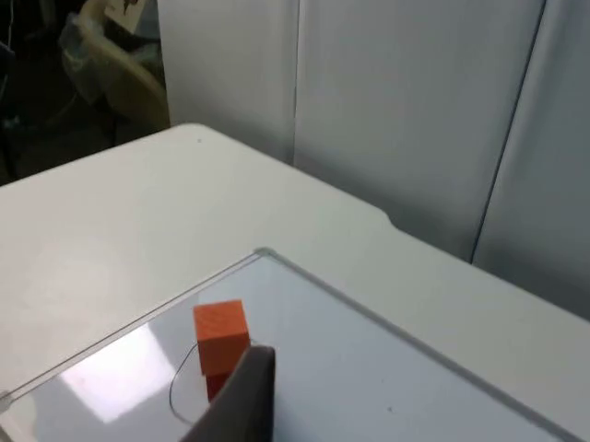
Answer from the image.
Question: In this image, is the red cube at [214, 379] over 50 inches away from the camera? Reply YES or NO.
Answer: NO

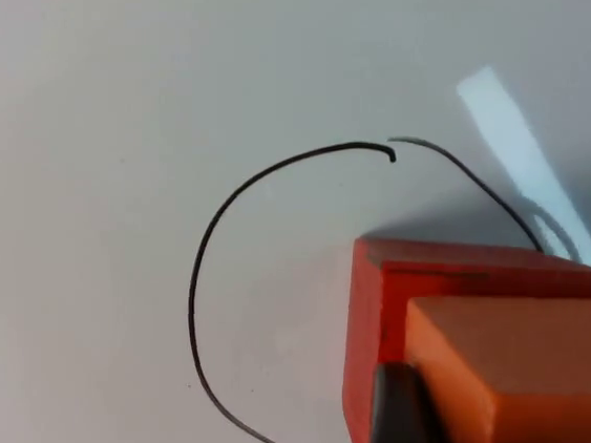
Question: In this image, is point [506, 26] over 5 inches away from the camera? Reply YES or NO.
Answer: YES

